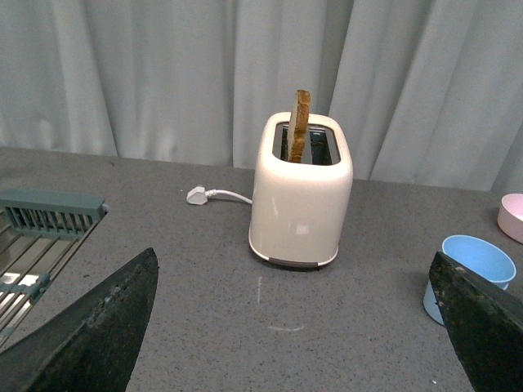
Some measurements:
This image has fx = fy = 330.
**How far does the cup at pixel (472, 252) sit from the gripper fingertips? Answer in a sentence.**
The cup at pixel (472, 252) sits 41.9 centimetres from the gripper's fingertips.

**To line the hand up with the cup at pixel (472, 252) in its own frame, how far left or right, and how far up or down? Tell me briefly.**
Go 26.6 centimetres to the right and 20.3 centimetres down.

